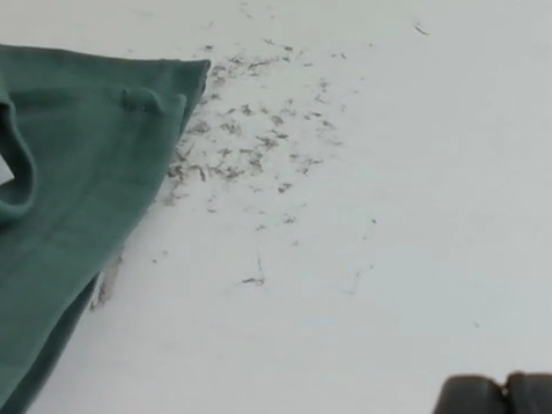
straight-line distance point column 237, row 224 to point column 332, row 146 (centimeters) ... 6.2
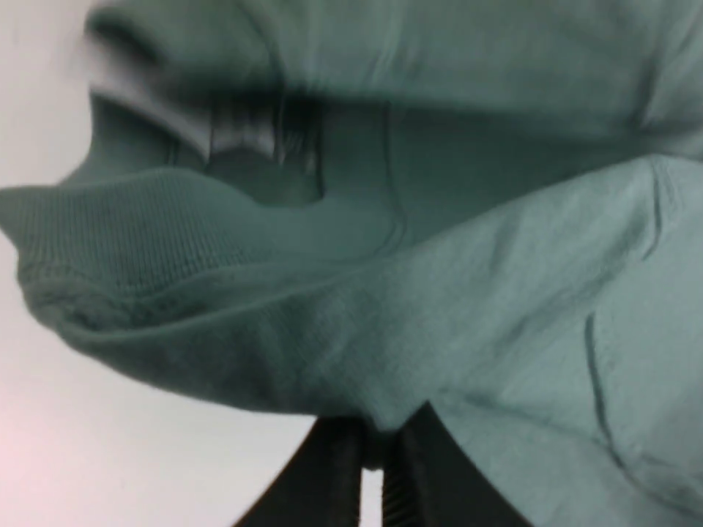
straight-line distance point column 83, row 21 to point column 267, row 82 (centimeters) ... 5.6
